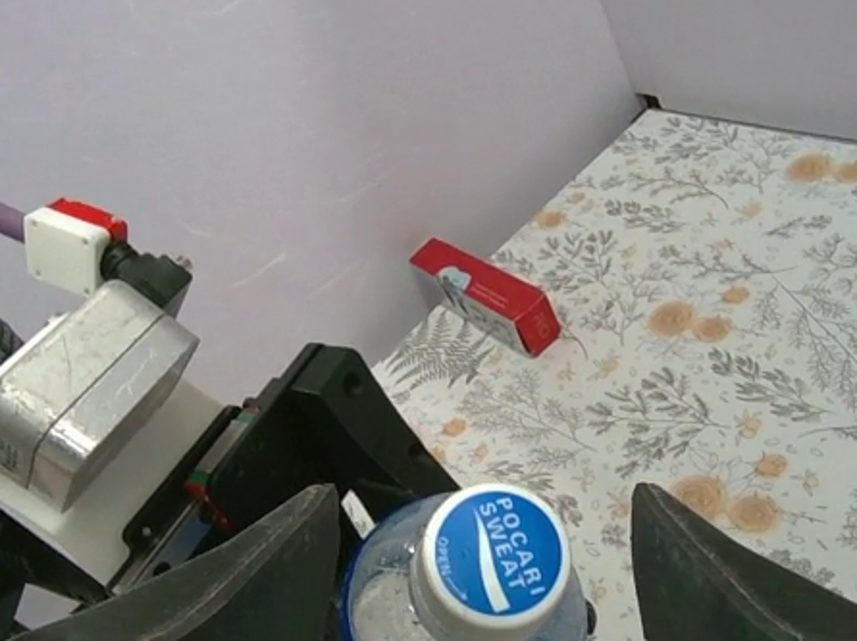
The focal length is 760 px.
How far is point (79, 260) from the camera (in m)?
0.179
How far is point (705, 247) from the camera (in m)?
0.680
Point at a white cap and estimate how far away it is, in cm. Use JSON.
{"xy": [492, 566], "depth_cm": 14.1}
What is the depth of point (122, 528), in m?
0.193
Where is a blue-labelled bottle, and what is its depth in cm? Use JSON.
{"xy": [461, 609], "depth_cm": 13.7}
